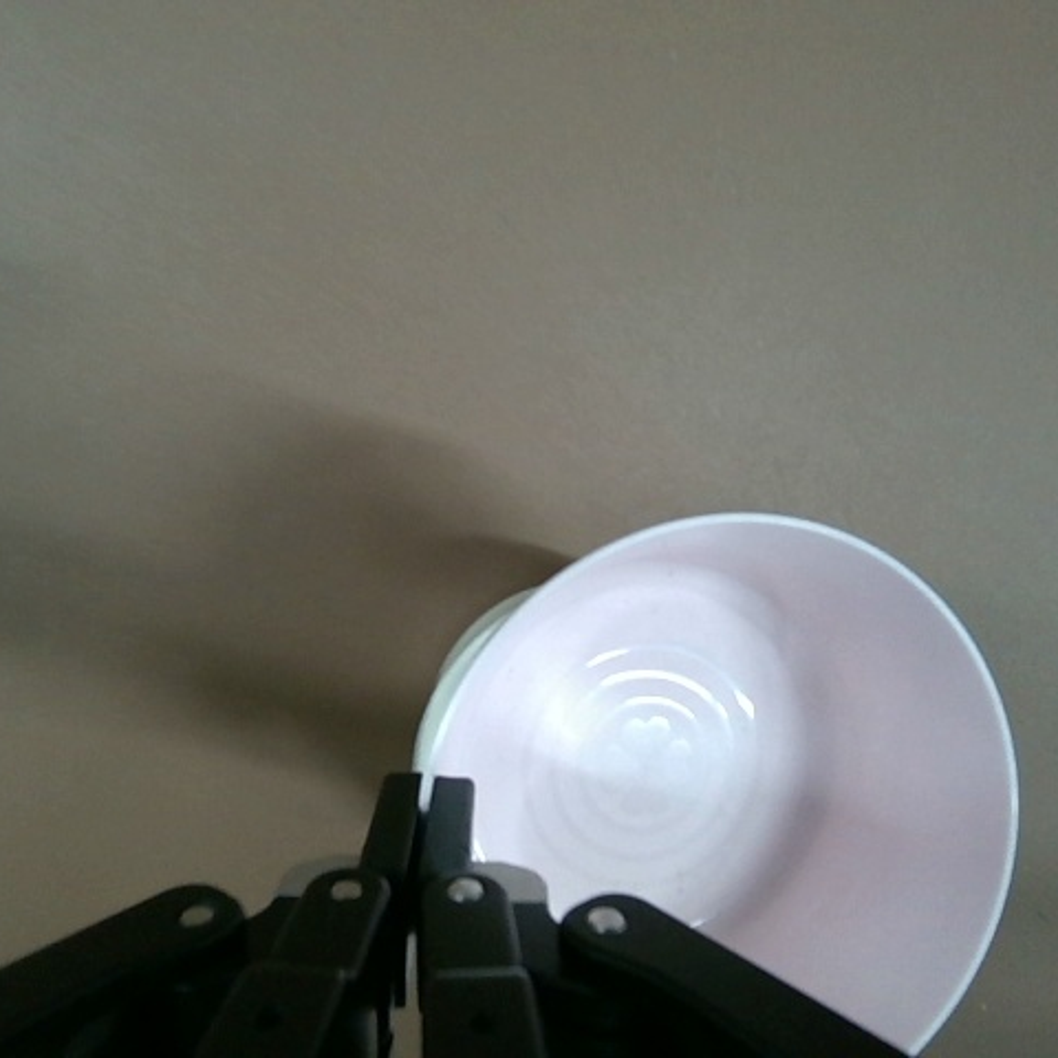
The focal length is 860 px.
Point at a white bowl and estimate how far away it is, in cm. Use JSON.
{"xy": [735, 721], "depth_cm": 18.9}
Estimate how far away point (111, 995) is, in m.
0.096
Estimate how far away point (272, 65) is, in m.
0.249
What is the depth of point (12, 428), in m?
0.257
